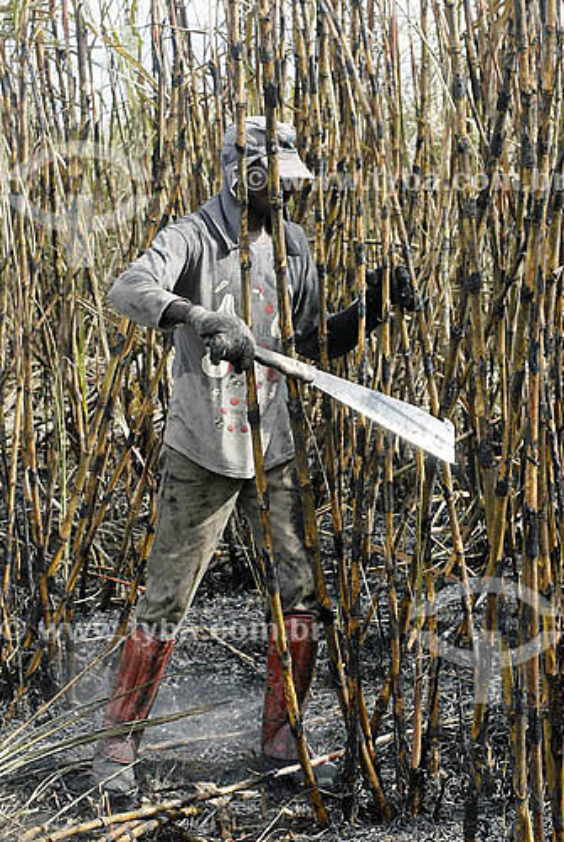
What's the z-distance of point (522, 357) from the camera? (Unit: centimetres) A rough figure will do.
roughly 335 cm
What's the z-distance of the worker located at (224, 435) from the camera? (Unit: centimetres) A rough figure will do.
roughly 426 cm
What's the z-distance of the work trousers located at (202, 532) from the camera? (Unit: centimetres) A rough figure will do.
roughly 439 cm
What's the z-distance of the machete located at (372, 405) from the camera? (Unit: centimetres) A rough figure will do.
roughly 365 cm
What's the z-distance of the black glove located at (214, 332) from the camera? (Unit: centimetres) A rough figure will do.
roughly 367 cm
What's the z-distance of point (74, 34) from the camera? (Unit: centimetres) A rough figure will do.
roughly 488 cm
